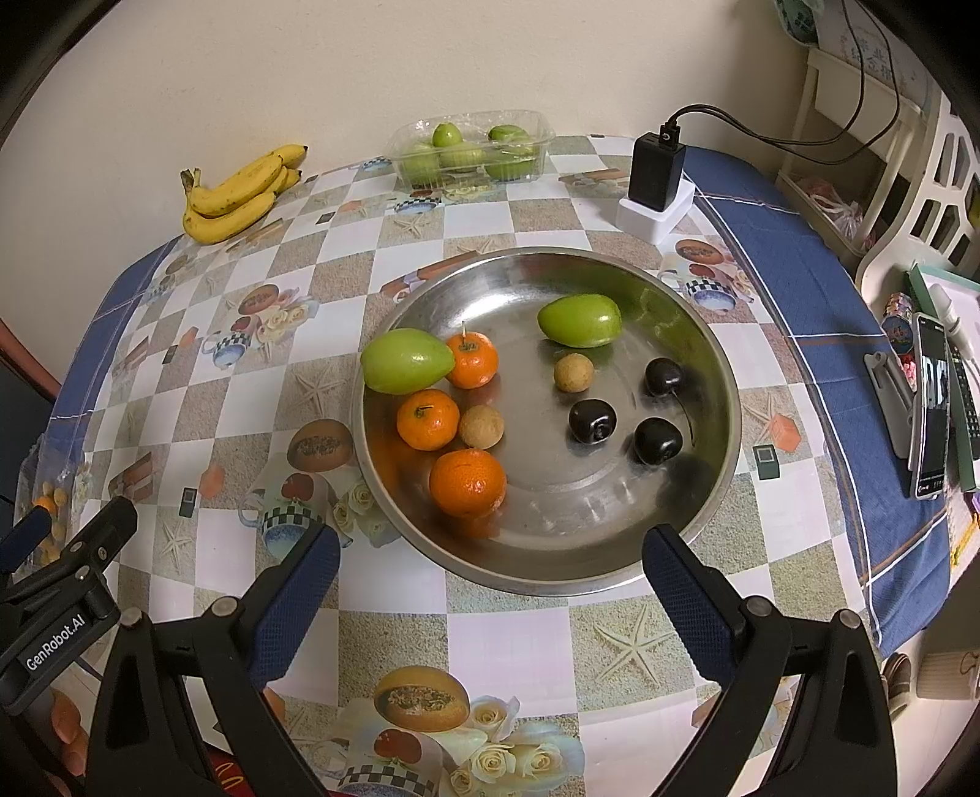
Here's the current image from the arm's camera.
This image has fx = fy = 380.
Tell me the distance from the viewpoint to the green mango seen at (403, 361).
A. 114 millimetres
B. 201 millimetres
B
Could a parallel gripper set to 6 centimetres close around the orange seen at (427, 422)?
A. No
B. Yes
B
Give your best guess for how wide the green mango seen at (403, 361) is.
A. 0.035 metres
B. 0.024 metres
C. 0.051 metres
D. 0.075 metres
C
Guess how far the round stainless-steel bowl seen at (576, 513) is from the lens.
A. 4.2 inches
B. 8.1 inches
B
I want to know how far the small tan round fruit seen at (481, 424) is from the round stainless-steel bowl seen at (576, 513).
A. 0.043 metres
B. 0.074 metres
B
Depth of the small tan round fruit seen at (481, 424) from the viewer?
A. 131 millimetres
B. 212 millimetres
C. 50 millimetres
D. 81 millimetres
B
